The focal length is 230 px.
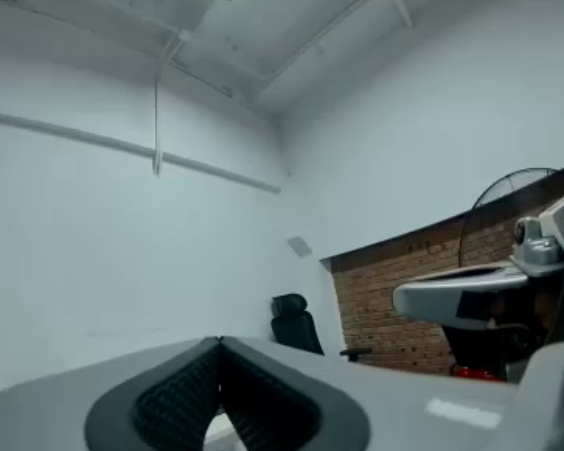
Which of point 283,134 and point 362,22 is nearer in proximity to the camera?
point 362,22

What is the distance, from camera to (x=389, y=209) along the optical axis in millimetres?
1868

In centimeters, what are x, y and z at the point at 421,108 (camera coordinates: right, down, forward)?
(118.3, -93.6, 176.9)

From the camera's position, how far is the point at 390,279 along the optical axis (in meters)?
1.86

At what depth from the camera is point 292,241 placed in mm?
2146

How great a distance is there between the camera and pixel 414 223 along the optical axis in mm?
1738

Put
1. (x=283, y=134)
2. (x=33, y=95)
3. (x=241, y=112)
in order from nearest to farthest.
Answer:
(x=33, y=95), (x=241, y=112), (x=283, y=134)

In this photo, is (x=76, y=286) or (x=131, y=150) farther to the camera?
(x=131, y=150)

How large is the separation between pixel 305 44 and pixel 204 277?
2337 millimetres

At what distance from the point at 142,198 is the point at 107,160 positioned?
0.30 metres

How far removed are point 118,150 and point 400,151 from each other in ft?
6.78

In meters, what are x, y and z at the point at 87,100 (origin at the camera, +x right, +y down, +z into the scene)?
(-1.138, -0.790, 1.010)

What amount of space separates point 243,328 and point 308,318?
1.925 feet

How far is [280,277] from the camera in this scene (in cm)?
189.8

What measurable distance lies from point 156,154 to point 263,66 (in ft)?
5.35

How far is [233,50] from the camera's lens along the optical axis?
6.370 feet

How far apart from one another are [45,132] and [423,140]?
2555 mm

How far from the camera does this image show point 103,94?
1105 mm

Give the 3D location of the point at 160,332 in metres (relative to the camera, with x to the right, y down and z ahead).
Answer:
(-0.600, 0.561, 1.035)

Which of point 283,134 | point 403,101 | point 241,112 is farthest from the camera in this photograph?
point 283,134

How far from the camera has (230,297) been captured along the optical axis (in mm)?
1457

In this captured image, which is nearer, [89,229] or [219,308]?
[89,229]

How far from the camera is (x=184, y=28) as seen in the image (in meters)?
1.50
